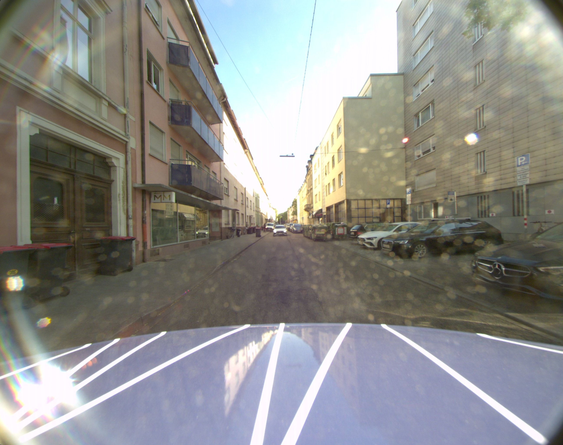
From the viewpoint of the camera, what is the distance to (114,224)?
238 inches

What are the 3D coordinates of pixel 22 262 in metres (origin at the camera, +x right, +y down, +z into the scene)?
(-4.21, 0.61, 3.20)

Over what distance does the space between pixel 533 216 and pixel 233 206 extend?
20871 mm

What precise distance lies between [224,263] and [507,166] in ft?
51.1

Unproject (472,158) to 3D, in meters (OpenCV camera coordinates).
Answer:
(12.22, -4.28, 12.74)

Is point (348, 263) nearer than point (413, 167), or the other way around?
point (348, 263)

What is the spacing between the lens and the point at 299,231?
3161 centimetres

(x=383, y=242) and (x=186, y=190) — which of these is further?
(x=186, y=190)

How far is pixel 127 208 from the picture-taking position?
20.9 feet

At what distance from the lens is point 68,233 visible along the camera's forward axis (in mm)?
4883

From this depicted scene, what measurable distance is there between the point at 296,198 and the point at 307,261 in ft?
236

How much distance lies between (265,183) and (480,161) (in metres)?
53.3

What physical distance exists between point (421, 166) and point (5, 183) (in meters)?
22.5

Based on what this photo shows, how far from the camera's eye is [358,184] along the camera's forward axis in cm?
1945

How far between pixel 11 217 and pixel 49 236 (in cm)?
88

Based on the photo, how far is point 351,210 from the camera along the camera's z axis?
19490mm

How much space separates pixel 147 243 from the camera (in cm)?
746

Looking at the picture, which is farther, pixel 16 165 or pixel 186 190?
pixel 186 190

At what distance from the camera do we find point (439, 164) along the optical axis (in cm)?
1529

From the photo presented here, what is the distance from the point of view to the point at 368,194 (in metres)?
19.5

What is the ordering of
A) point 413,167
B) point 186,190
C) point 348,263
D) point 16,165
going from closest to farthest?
point 16,165, point 348,263, point 186,190, point 413,167

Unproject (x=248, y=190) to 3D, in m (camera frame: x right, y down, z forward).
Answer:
(-5.33, -5.38, 30.94)

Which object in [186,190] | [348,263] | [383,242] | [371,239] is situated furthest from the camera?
[371,239]
